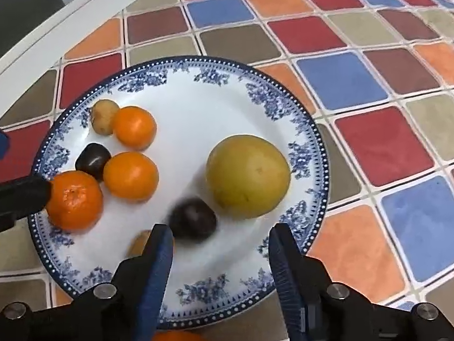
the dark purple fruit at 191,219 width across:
2.8 centimeters
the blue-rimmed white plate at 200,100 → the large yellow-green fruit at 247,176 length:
10.7 centimeters
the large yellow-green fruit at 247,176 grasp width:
4.7 centimeters
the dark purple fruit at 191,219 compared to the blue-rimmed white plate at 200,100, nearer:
The dark purple fruit
